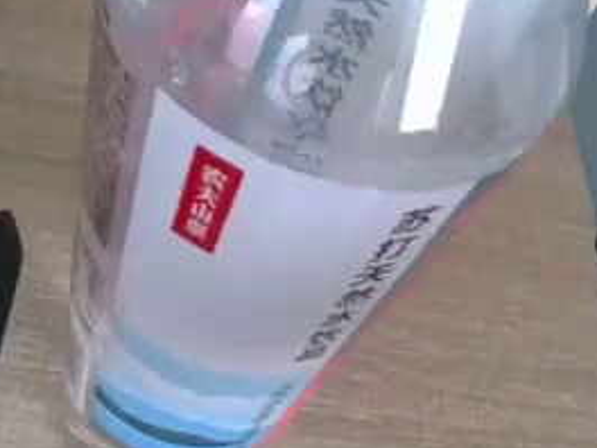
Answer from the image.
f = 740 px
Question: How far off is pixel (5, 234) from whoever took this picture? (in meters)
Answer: 0.116 meters

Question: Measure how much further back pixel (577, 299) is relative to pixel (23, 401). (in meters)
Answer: 0.081 meters

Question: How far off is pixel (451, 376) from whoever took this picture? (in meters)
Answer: 0.244 meters

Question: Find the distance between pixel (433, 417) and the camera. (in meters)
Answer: 0.234 meters

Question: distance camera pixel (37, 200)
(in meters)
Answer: 0.238 meters

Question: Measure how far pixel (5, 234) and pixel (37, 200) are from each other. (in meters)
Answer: 0.129 meters

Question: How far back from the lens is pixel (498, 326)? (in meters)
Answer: 0.261 meters

